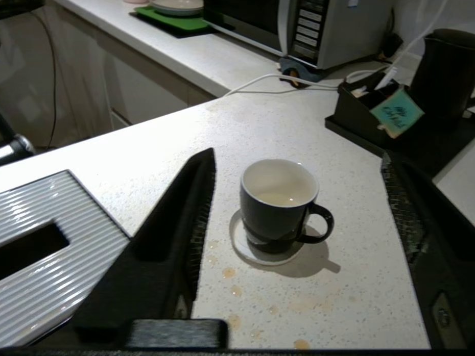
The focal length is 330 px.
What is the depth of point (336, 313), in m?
0.370
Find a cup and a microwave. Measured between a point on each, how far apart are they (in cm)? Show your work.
Cup: pixel (279, 186), depth ≈ 41.6 cm
Microwave: pixel (319, 26), depth ≈ 75.9 cm
Gap in the image plane ≈ 37.3 cm
Depth gap = 75.9 − 41.6 = 34.3 cm
Total distance = √(gap in the image plane² + depth gap²) = √(37.3² + 34.3²) = 50.7 cm
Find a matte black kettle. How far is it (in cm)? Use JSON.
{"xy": [458, 50], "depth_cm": 60.7}
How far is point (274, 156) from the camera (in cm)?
58.4
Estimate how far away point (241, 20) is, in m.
0.908
